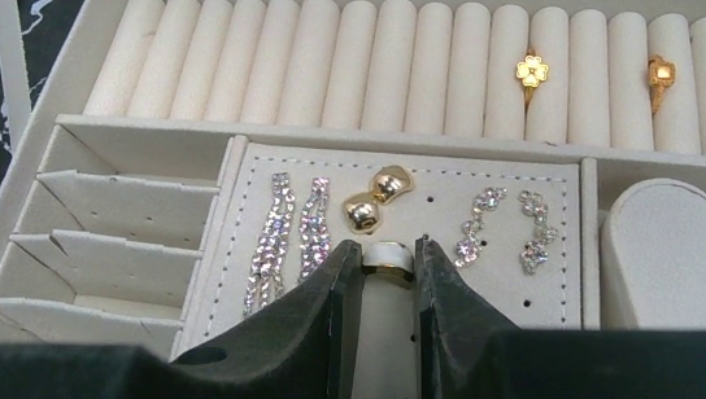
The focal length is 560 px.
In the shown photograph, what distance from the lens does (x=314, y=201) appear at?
0.17 meters

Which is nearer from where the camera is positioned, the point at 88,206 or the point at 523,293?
the point at 523,293

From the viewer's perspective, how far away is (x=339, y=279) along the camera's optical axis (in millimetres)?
119

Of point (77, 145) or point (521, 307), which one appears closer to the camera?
point (521, 307)

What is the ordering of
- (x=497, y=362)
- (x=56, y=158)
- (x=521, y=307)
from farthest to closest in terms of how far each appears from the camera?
(x=56, y=158)
(x=521, y=307)
(x=497, y=362)

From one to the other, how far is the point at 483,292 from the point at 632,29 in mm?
106

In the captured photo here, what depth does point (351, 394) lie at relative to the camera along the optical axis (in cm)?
13.8

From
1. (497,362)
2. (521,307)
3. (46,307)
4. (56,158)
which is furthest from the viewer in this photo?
(56,158)

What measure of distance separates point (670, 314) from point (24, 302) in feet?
0.57

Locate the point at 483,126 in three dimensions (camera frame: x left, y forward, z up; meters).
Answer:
(-0.042, 0.178, 0.024)

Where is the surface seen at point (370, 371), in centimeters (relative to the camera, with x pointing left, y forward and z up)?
(-0.5, 14.4, -4.4)

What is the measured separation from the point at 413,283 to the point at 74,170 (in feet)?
0.37

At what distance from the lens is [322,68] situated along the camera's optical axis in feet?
0.64

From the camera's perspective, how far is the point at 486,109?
18.0 centimetres

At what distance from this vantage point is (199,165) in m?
0.19

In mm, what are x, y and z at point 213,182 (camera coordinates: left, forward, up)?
(47, 200, 6)

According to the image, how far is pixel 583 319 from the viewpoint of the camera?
0.14 meters

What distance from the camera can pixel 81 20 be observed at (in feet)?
0.65

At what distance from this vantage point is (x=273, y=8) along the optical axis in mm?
209

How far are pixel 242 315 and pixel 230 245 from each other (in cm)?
2.1

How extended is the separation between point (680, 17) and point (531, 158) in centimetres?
7.8

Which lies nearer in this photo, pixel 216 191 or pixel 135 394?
pixel 135 394
